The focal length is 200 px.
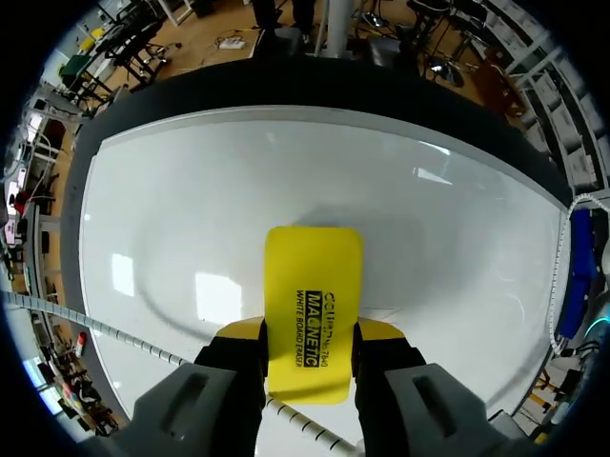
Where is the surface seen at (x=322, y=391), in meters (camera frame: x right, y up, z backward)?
(0.007, -0.087, -0.085)

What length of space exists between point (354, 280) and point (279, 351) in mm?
51

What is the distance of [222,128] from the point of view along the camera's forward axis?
0.139 m

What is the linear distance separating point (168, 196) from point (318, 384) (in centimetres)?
17.6

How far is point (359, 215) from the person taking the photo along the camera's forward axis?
0.135 meters

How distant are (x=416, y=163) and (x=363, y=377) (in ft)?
0.487

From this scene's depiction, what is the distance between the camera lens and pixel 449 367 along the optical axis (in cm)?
12.9

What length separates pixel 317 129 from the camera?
0.138 metres

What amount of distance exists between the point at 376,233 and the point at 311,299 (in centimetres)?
7.2

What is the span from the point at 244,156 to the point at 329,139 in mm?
65

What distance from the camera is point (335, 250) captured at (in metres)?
0.093

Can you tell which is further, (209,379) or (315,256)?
(315,256)

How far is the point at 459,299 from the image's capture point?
0.433 feet

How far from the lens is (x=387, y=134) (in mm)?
137

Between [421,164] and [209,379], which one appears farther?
[421,164]

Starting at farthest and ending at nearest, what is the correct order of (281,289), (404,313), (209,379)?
(404,313), (281,289), (209,379)

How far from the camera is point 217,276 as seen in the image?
0.135 m

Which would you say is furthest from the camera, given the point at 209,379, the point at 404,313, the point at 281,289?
the point at 404,313

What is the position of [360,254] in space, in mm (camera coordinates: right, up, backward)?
(24, -10, -94)

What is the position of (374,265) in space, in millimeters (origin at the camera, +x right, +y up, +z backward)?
(45, -22, -134)

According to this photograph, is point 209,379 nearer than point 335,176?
Yes

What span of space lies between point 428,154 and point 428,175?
19mm

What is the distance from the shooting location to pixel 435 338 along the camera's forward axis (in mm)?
131
